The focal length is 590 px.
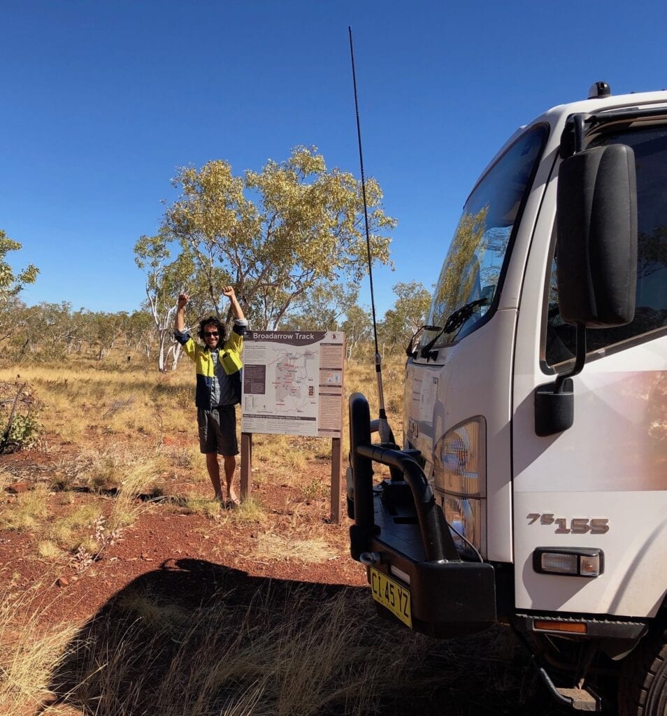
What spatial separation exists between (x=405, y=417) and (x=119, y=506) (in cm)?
353

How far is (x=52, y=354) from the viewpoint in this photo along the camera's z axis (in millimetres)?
36000

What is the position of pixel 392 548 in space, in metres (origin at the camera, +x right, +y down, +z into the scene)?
(0.22, 0.70, 2.15)

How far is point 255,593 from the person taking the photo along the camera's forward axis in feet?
13.2

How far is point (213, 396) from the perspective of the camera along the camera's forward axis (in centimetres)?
568

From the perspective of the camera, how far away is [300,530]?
17.8 ft

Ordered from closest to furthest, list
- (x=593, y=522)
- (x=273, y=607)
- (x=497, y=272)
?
(x=593, y=522) → (x=497, y=272) → (x=273, y=607)

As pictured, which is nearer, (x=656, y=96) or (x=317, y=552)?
(x=656, y=96)

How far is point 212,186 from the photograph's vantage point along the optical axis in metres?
17.3

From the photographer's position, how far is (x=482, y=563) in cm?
188

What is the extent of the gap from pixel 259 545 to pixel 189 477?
2.86 metres

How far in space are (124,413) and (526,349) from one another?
39.6 ft

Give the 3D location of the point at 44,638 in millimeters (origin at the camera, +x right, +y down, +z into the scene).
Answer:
(-1517, 1470, 3090)

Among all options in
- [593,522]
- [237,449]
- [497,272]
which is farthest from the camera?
[237,449]

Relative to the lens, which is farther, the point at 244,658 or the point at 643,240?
the point at 244,658

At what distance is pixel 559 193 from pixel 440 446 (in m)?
0.97

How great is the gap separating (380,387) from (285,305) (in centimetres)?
1683

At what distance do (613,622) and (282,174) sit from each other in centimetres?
1720

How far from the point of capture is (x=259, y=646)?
10.8ft

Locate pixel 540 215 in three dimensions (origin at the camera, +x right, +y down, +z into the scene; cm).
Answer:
(70, -48, 200)

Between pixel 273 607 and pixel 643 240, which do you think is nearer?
pixel 643 240

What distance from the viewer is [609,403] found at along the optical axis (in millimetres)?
1834

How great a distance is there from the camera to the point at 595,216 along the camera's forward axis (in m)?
1.61
